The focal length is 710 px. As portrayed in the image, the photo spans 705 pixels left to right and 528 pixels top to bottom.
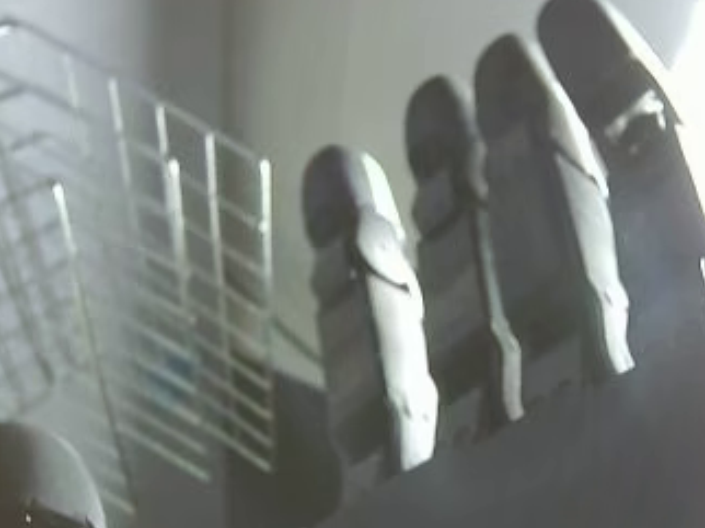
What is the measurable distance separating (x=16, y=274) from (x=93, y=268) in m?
0.051

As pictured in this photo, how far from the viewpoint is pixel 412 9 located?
1.384ft

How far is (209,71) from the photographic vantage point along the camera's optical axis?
0.475 m

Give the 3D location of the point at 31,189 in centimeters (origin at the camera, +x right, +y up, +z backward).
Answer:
(-16.1, 3.7, -39.4)

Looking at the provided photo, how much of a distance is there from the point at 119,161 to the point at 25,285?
86 mm

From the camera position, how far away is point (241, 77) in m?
0.501

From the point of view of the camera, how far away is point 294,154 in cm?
51.5

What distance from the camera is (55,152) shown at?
396 millimetres

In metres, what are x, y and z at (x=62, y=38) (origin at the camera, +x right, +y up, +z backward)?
(-0.137, 0.108, -0.373)

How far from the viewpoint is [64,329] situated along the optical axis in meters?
0.457

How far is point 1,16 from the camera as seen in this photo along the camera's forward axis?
0.342 meters

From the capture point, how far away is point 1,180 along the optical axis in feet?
1.240

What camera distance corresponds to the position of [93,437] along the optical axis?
1.715 feet

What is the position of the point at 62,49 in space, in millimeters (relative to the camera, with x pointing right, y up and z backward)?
(-133, 100, -362)
